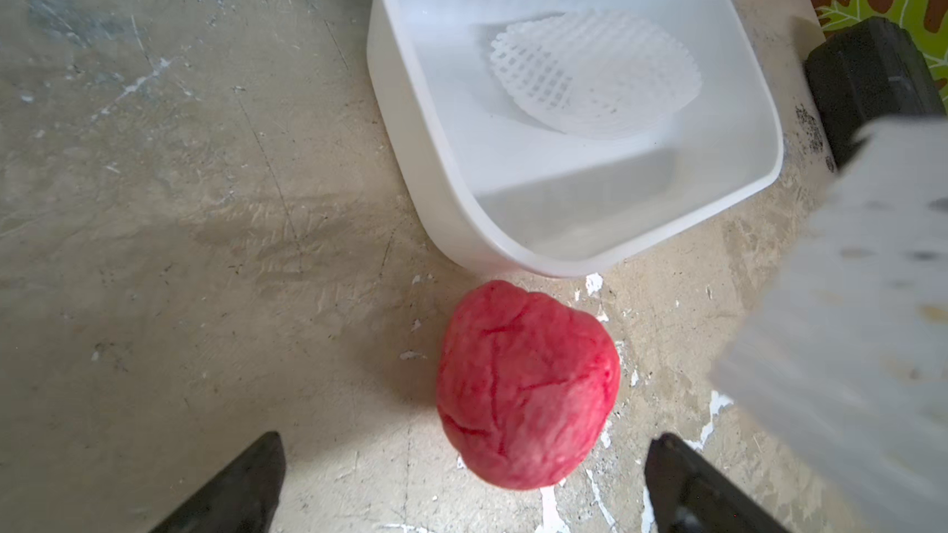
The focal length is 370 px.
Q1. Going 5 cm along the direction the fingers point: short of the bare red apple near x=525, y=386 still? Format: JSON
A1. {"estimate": false}

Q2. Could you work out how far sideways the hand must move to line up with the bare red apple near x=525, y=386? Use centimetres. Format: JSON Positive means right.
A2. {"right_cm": 1.8}

